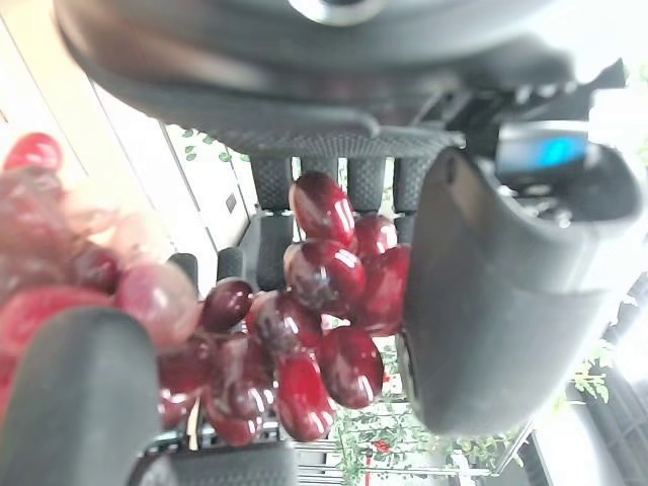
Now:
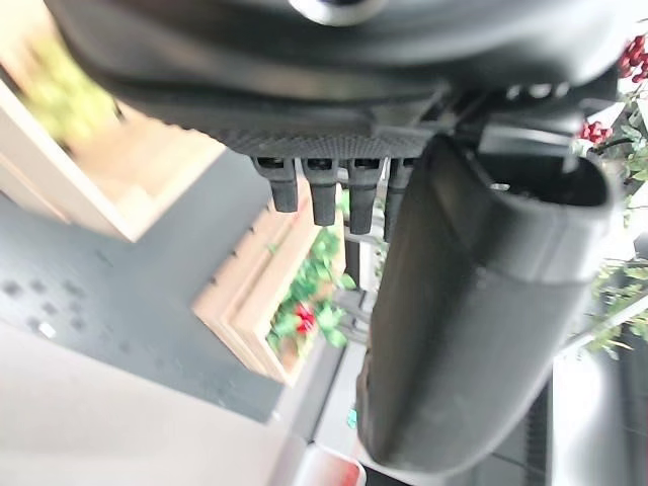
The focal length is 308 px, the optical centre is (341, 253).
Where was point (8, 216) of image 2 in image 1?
out of view
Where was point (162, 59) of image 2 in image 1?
on the gripper
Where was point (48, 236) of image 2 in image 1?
out of view
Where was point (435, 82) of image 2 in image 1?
on the gripper
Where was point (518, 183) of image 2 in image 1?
on the gripper
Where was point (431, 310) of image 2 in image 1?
on the gripper
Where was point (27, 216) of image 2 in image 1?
out of view
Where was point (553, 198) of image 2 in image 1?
on the gripper
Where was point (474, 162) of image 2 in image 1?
on the gripper
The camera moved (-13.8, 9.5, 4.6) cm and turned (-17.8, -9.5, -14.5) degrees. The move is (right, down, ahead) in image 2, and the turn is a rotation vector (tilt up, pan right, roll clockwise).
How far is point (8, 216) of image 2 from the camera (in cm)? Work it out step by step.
In image 1: out of view, so can't triangulate
Depth ≈ 28.5 cm
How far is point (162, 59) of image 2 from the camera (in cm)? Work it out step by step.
In image 1: it moves with the camera, so can't triangulate
Depth ≈ 4.8 cm
